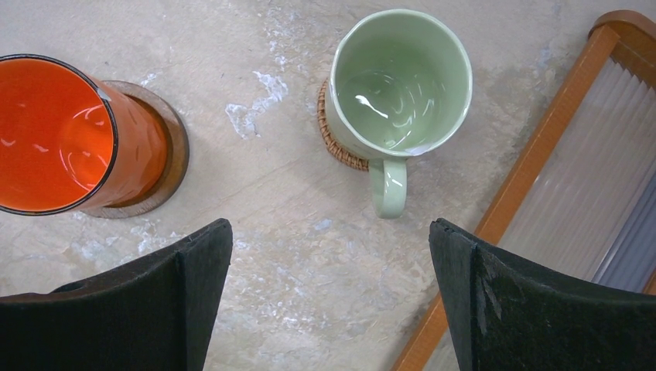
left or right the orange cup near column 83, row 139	left
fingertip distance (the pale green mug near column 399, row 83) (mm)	173
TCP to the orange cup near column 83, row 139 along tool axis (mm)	108
